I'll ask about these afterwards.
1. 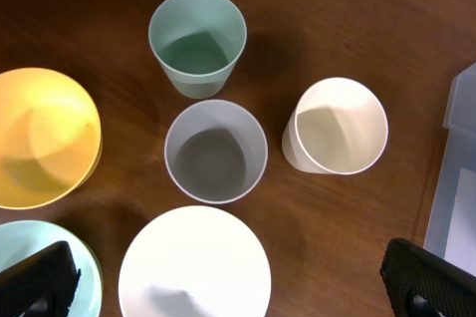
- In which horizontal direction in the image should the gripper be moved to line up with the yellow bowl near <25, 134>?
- Left.
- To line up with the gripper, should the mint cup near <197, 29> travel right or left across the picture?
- Right.
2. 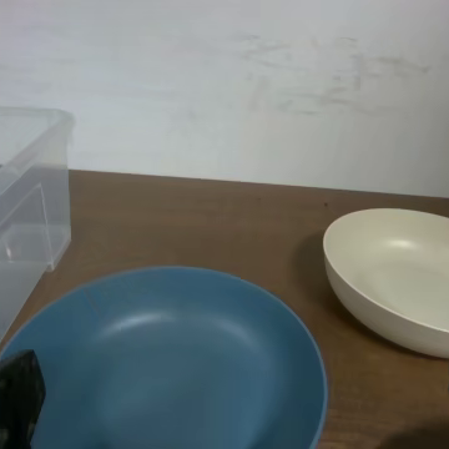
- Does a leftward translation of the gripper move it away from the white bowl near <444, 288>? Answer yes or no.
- Yes.
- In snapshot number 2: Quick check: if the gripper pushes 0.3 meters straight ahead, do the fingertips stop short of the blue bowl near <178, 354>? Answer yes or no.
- No.
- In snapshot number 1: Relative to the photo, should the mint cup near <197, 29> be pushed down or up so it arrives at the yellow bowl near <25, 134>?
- Down.
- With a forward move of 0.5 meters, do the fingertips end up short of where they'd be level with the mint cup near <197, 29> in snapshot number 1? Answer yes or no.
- No.
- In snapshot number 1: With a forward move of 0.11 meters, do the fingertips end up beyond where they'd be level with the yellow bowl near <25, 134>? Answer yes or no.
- No.
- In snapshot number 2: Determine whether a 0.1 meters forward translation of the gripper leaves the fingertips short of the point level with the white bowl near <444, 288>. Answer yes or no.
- Yes.
